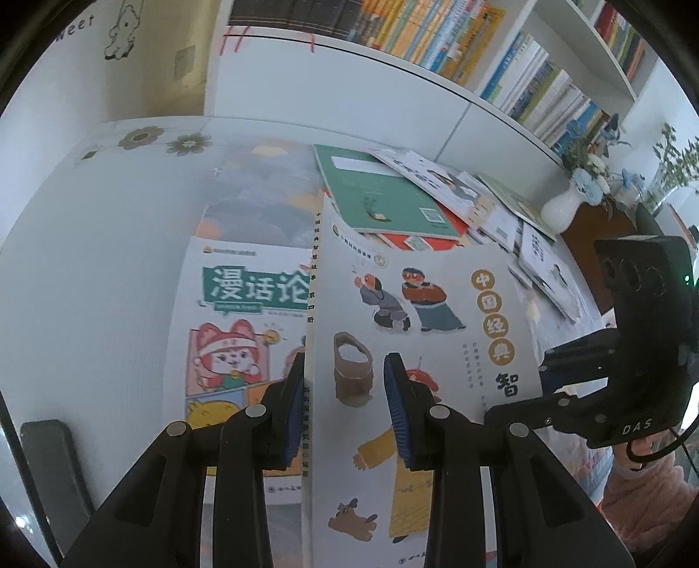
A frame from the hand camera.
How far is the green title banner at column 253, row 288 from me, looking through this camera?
~8.4 in
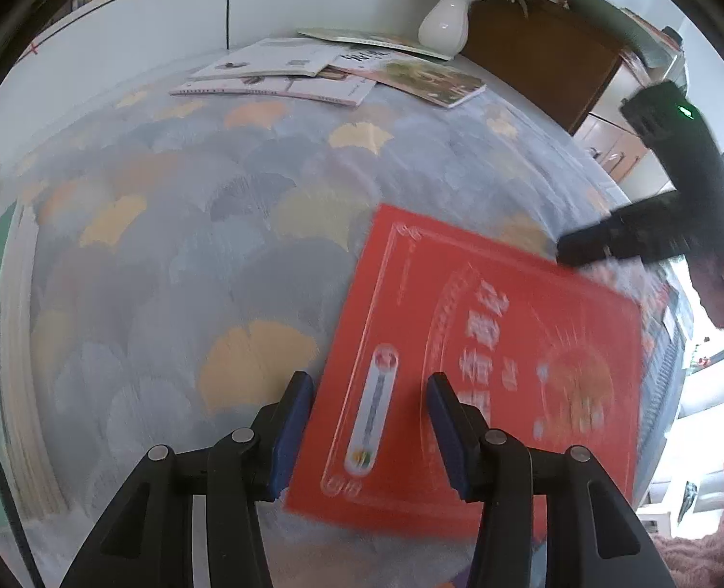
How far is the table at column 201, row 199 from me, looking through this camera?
~6.3 in
